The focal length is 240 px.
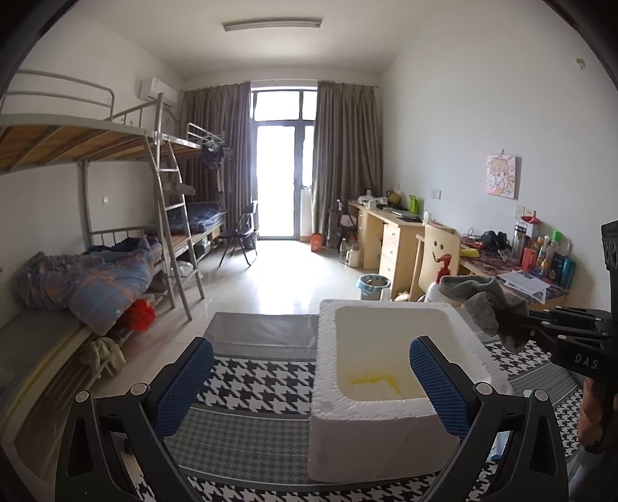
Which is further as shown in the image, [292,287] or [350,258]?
[350,258]

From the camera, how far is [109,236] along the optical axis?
5.557 feet

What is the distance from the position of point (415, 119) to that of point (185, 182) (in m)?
3.53

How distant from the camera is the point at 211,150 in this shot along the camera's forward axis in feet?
7.95

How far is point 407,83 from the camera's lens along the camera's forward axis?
7.208ft

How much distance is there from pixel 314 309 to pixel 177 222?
201.9cm

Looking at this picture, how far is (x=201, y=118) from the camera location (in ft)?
9.89

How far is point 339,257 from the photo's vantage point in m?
3.28

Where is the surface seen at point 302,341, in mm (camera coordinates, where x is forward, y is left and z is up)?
(461, 18, -146)

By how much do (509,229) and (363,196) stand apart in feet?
7.08

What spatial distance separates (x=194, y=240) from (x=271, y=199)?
67.30 inches

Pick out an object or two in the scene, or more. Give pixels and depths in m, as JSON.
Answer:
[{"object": "foam box", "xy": [386, 421], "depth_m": 0.133}]

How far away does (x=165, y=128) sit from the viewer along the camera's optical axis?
2.73 metres

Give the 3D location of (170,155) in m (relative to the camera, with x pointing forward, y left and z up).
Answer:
(1.589, 1.191, 0.957)

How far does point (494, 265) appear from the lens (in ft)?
3.06

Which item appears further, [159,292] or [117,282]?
[159,292]

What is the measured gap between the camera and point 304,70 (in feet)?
9.41

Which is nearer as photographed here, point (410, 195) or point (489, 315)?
point (489, 315)
